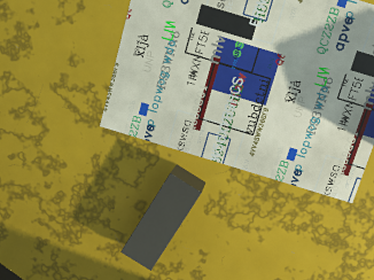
From the block at (163, 217), how far is point (255, 6)?
(A) 57 millimeters
(B) 118 millimeters
(C) 244 millimeters
(D) 28 millimeters

C

How much distance separates the camera from point (31, 131)?
(A) 964 millimeters
(B) 1826 millimeters
(C) 509 millimeters
(D) 269 millimeters

C

How far back from the lens is the block at (163, 217)?
(A) 463 millimeters
(B) 217 millimeters

A

How far is point (186, 82) located from point (31, 131)?
(A) 106 millimeters
(B) 189 millimeters
(C) 335 millimeters

B

What's the depth to point (277, 158)?
(A) 276 millimeters
(B) 468 millimeters

B

Depth of point (186, 82) from the viewer?
(A) 468 millimeters
(B) 214 millimeters

A

Please report the distance between the lens and point (255, 6).
(A) 122 millimeters
(B) 232 millimeters
(C) 440 millimeters

C

